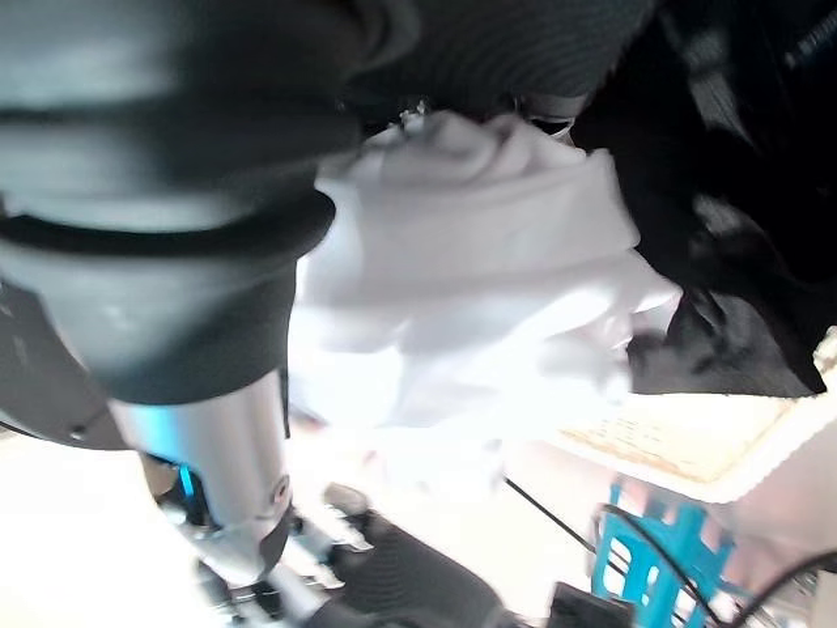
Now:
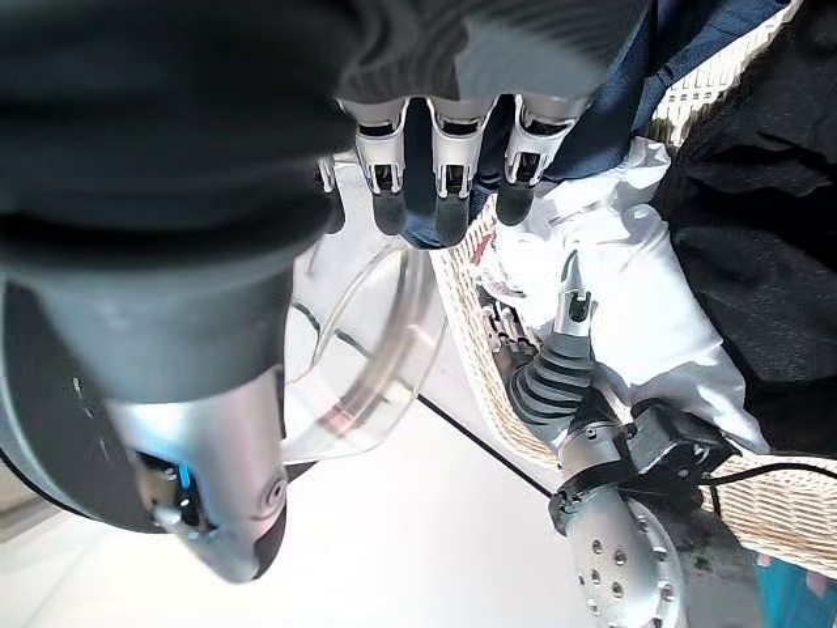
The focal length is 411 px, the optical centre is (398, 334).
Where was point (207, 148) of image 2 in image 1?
on the gripper
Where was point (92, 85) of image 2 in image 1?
on the gripper
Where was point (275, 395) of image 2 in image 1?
on the gripper
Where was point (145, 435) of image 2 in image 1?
on the gripper
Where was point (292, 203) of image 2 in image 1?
on the gripper
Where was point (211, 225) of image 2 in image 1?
on the gripper
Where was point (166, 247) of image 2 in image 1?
on the gripper
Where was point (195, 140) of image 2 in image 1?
on the gripper
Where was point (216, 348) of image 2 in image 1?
on the gripper
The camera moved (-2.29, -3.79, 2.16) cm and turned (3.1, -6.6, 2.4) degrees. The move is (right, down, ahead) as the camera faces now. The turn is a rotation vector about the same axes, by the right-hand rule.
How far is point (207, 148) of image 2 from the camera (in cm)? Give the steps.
In image 1: it moves with the camera, so can't triangulate
Depth by eye ~ 4.9 cm
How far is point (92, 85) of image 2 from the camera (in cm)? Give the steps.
In image 1: it moves with the camera, so can't triangulate
Depth by eye ~ 4.3 cm
